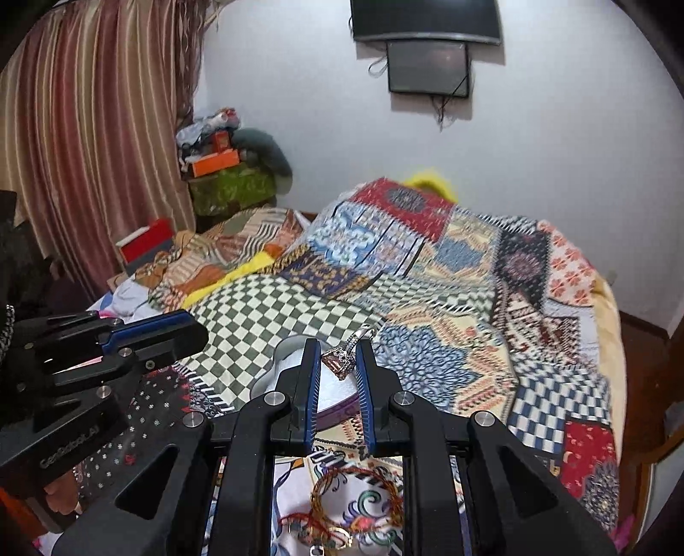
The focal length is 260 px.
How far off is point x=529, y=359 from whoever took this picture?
26.1 cm.

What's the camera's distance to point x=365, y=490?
14.8 cm.

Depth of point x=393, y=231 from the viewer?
56.6 cm.

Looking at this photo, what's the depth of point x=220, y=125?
130.9 cm.

